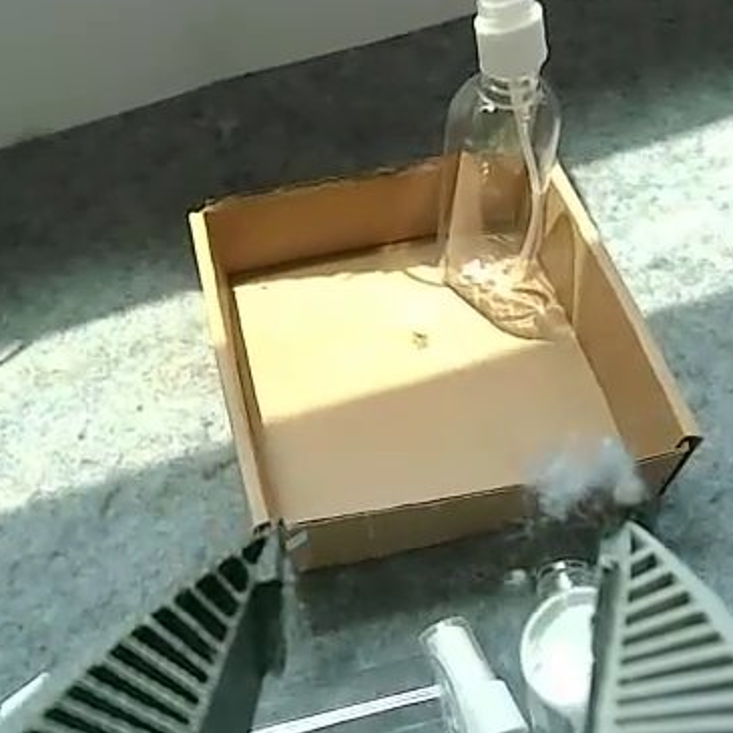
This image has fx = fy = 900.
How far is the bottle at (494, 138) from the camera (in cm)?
31.6
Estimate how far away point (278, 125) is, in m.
0.406
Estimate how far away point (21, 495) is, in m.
0.329
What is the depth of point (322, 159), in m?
0.395
